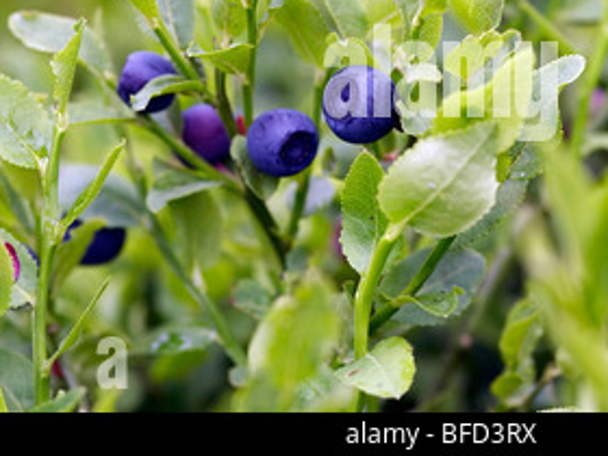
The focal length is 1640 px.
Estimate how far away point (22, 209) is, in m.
0.198
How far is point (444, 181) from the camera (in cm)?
15.8
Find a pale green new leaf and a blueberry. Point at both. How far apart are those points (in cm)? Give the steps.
Pale green new leaf: pixel (441, 183), depth ≈ 15.8 cm
Blueberry: pixel (359, 105), depth ≈ 17.2 cm
Gap in the image plane ≈ 1.2 cm
Depth gap = 17.2 − 15.8 = 1.4 cm
Distance = √(gap in the image plane² + depth gap²) = √(1.2² + 1.4²) = 1.8 cm
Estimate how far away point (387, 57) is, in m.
0.178
